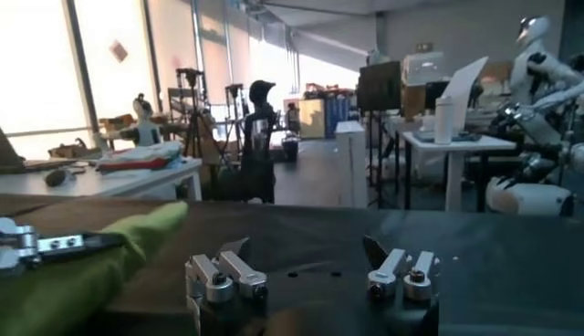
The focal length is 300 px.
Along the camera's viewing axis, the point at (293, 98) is 296.6 in out.
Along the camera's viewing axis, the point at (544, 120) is 86.3 in out.
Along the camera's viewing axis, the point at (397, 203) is 112.6 in out.
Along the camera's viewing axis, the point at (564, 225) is 18.9 in out.
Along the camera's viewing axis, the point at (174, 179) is 47.7 in out.
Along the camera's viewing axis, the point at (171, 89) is 203.1 in out.
